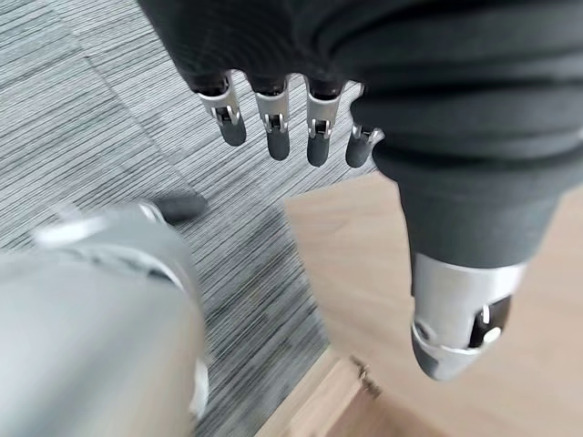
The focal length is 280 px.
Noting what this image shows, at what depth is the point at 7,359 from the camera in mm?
130

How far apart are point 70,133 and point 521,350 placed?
29.56 inches

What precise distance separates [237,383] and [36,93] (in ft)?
2.352

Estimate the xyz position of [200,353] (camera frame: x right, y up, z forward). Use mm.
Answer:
(-75, -90, 219)

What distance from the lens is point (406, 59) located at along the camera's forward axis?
0.170 feet

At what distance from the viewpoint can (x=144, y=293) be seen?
19.4 centimetres

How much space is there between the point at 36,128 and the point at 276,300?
58.7cm

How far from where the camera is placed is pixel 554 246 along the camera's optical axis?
0.227m

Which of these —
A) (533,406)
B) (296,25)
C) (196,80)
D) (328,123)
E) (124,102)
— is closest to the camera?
(296,25)

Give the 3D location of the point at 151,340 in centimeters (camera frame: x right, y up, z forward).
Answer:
(-8.8, -6.3, 17.3)

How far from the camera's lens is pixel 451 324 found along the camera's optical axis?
0.079 meters

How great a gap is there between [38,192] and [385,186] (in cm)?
59.5

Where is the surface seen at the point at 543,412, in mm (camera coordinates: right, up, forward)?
(247, -181, 291)

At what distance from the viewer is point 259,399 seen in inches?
28.79

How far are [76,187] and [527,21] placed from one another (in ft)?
2.209

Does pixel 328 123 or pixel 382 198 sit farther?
pixel 382 198

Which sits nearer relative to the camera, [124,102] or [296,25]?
[296,25]

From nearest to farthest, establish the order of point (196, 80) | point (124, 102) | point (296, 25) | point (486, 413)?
point (296, 25)
point (196, 80)
point (486, 413)
point (124, 102)

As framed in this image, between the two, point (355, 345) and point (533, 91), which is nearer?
point (533, 91)

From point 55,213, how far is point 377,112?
65.5cm

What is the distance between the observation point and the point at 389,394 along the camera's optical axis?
563 millimetres

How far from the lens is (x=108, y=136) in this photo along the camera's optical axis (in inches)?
22.02

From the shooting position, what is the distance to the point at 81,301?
16.9 centimetres
